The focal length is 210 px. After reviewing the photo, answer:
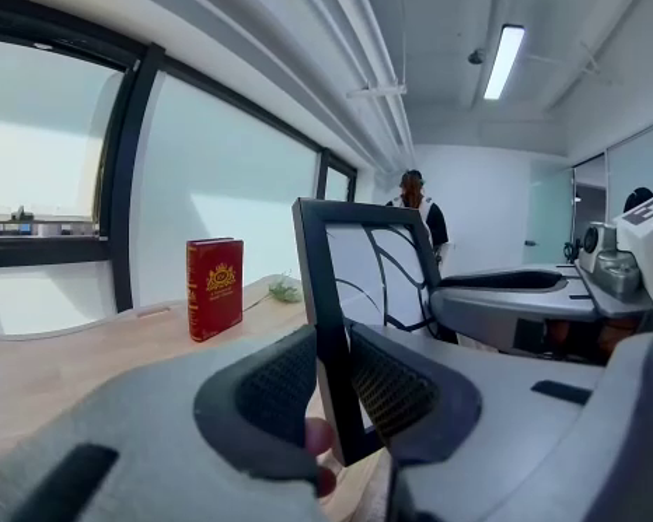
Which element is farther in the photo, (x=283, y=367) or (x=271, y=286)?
(x=271, y=286)

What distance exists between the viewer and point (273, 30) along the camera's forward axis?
0.65 meters

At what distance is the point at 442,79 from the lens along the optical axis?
2.18m

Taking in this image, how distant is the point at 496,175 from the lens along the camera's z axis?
2723mm

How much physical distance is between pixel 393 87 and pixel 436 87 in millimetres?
2527

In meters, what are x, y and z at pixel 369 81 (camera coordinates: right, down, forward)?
(0.285, -1.165, 1.061)

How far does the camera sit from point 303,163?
1827 mm

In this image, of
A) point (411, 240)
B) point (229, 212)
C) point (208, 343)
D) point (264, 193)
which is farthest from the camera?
point (264, 193)

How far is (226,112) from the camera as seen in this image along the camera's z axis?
39.48 inches

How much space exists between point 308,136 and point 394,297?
1917mm

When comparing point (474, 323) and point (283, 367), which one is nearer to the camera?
point (283, 367)

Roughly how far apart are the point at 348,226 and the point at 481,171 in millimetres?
3983

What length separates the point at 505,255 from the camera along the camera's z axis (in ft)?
9.24

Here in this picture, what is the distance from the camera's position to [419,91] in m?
2.64

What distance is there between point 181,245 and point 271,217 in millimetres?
752

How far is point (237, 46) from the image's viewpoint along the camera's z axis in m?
0.60

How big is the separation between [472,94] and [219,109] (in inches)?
148.49

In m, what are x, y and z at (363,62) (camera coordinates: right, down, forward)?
(0.215, -1.128, 0.871)

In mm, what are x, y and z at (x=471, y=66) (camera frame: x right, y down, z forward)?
(1988, -2521, 1734)

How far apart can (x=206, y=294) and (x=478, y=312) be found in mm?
586

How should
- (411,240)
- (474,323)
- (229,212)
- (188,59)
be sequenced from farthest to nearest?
(229,212)
(188,59)
(411,240)
(474,323)

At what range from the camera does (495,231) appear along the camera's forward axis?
9.353 ft

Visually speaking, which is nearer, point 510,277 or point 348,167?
point 510,277
